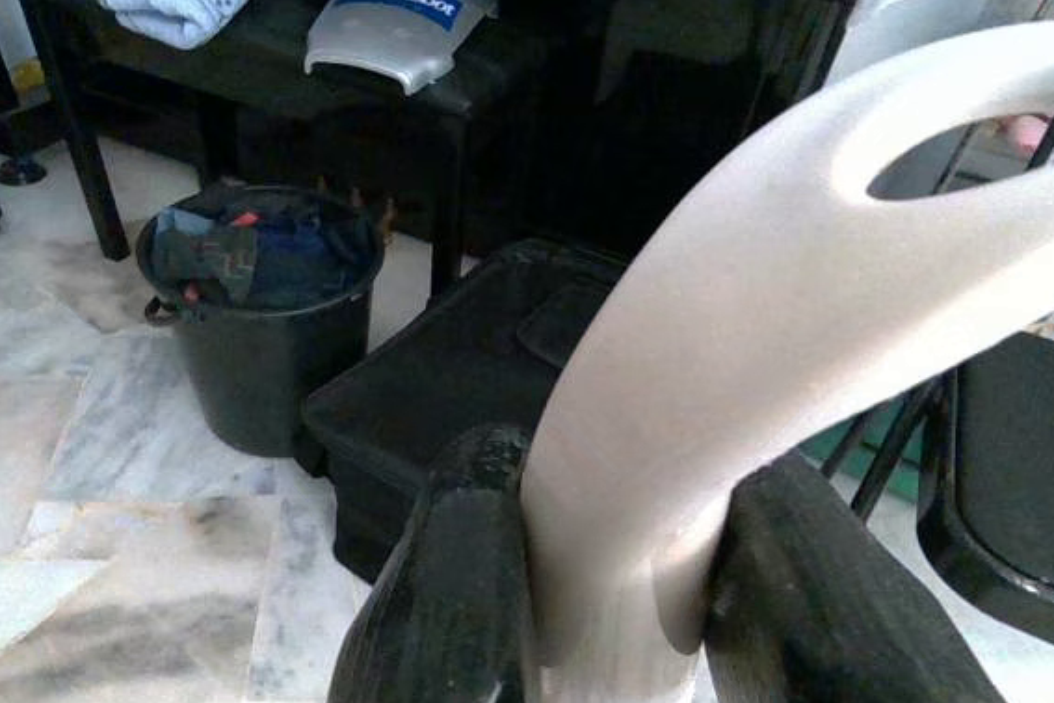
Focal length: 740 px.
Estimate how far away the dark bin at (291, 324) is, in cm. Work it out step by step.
Actual span ≈ 26.3 cm
Endpoints: (153, 299), (367, 338)
Span in pixels = √((367 - 153)² + (338 - 299)²) = 218 px
Depth = focal length × actual span / span in pixels = 740 × 26.3 / 218 = 89.3 cm
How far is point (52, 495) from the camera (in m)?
0.929
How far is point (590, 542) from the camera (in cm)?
6.8
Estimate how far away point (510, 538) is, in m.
0.070
